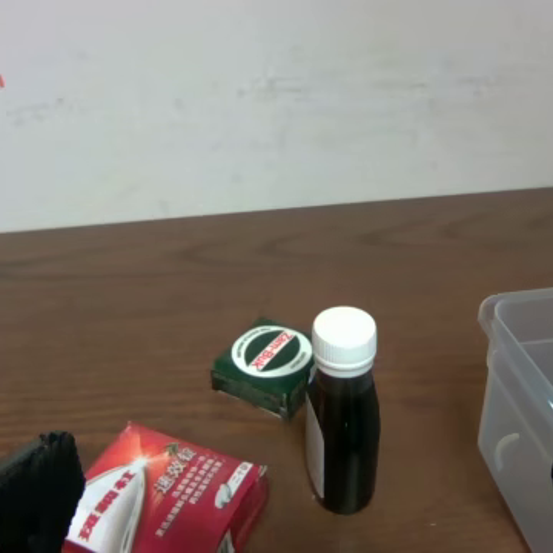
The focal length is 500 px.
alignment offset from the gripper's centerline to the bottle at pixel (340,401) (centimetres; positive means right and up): [1.7, -8.3]
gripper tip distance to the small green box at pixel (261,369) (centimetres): 24.3
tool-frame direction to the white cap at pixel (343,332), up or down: down
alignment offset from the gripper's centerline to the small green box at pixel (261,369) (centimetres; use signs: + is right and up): [-2.9, -13.0]
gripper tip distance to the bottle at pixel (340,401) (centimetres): 14.2
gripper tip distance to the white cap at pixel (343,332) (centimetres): 13.2
